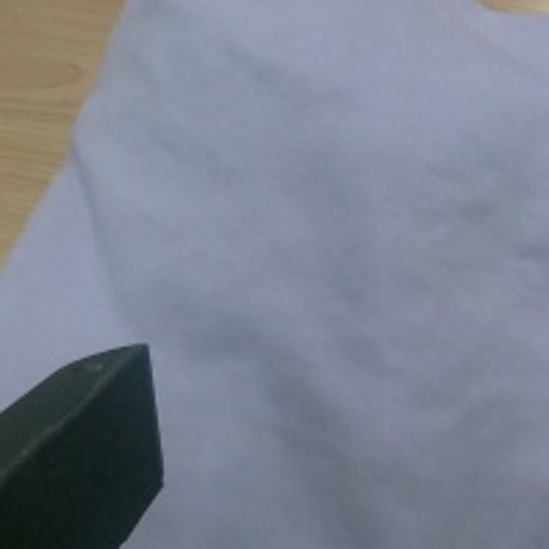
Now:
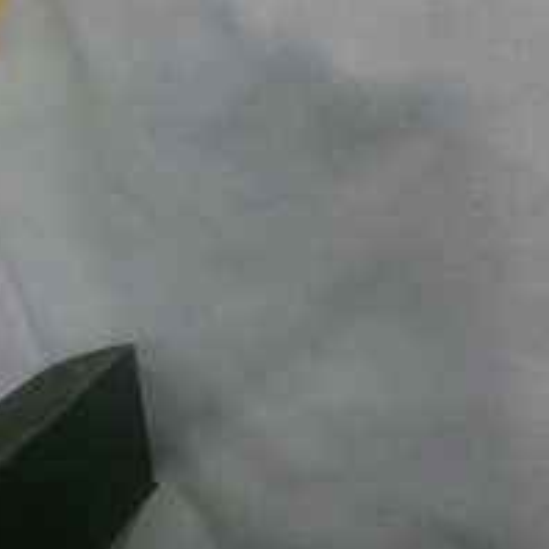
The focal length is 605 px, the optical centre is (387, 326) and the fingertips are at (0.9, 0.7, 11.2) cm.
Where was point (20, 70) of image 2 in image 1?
[112, 93]
